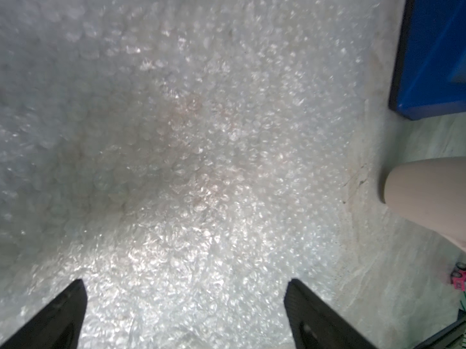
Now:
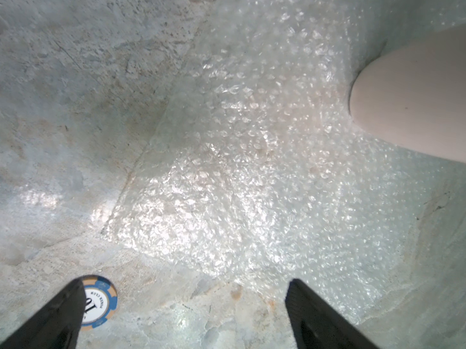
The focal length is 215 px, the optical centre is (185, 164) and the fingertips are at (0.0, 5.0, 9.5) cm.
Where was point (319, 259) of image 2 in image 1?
[245, 294]
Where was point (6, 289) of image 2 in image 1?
out of view
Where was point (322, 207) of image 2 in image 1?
[224, 238]
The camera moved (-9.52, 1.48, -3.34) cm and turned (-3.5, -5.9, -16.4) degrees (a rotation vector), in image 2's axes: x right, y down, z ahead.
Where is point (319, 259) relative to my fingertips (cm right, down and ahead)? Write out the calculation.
In image 1: (245, 294)
Lens distortion: small
Corrected for the turn = (245, 294) rotated by (3.5, 5.9, 16.4) degrees = (229, 294)
Parallax in x = 229 − 319 = -90 px
Pixels from centre = 229 − 185 = 44 px
Depth = (focal length × move right − pixels from centre × move ahead) / parallax = (215 × (-9.52) − 44 × (-3.34)) / (-90) = (-2046.8 − (-146.96)) / (-90) = -1899.84 / (-90) = 21.1 cm
Right of the camera ≈ 13.1 cm
Down from the camera ≈ 8.8 cm
From the fingertips = (right, down, depth) − fingertips = (13.1, 8.8, 21.1) − (0.0, 5.0, 9.5) = (13.1, 3.8, 11.6) cm
Would the fingertips close on that exact spot? no
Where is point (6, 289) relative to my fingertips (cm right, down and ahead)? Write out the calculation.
In image 1: out of view, so can't triangulate
Depth ≈ 13.9 cm
Right of the camera ≈ -11.6 cm
Down from the camera ≈ 7.6 cm
From the fingertips = (right, down, depth) − fingertips = (-11.6, 7.6, 13.9) − (0.0, 5.0, 9.5) = (-11.6, 2.6, 4.4) cm
Would the fingertips close on that exact spot? no
